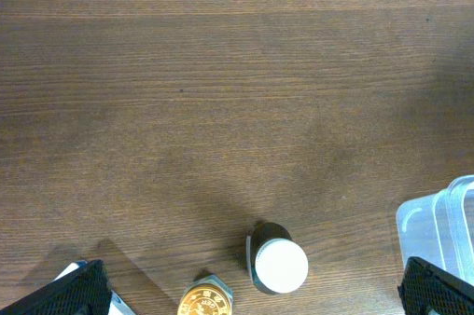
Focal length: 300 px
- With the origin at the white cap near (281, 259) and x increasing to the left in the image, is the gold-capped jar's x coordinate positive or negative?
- Positive
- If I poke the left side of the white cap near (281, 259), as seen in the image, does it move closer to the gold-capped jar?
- No
